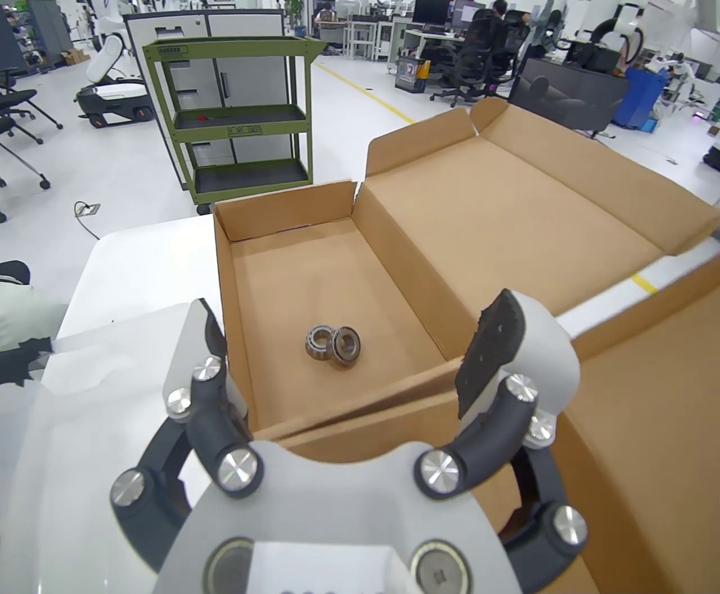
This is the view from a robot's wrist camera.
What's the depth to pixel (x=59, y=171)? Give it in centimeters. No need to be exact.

Approximately 183 cm.

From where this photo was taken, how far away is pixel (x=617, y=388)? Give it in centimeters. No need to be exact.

Approximately 17 cm.

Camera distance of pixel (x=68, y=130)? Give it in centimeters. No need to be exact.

Approximately 238 cm.

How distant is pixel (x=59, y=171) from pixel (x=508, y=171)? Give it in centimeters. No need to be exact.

Approximately 285 cm.

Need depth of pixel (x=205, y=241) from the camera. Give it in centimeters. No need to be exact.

Approximately 42 cm.

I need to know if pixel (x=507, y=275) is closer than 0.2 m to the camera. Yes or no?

No.

